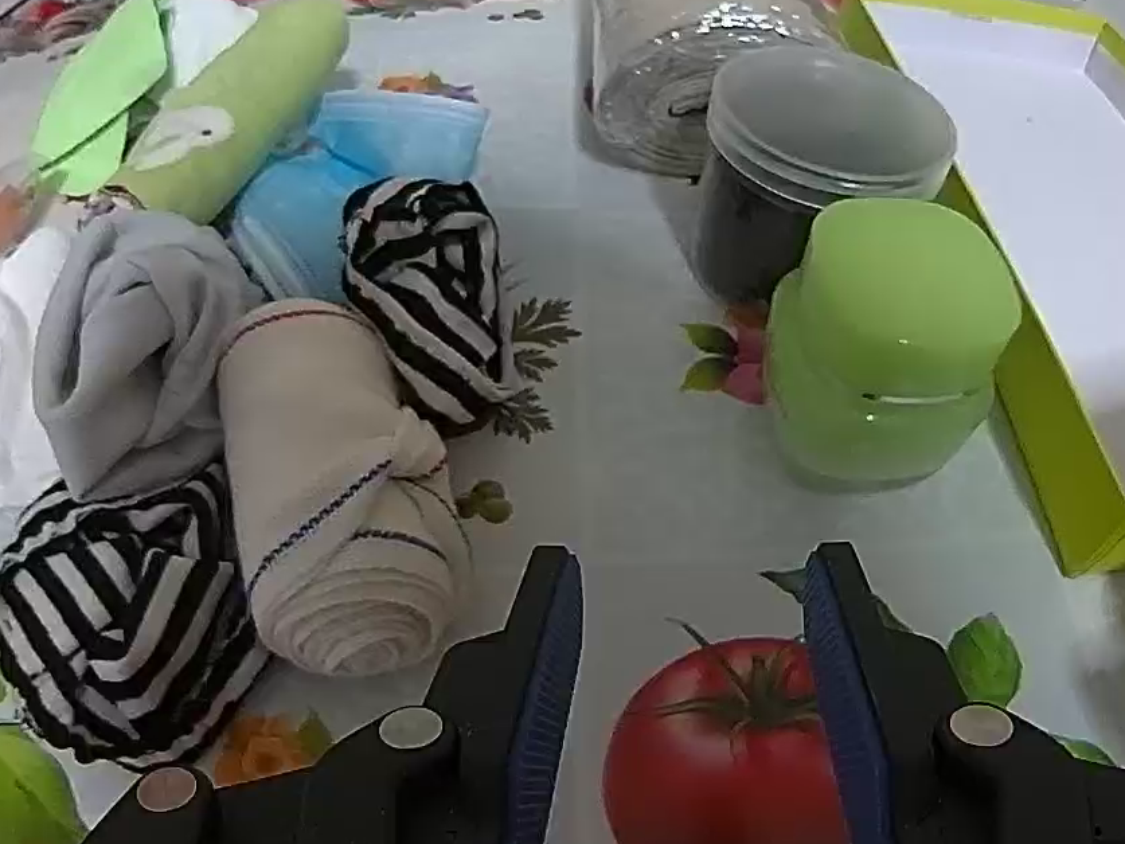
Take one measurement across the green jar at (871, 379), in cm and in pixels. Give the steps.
Physical span ≈ 7.5 cm
Edges: (834, 489), (934, 201)
Span in pixels = sqrt((934 - 834)^2 + (489 - 201)^2) = 305 px
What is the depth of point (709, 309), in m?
0.248
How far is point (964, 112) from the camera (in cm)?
33.7
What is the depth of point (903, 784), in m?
0.073
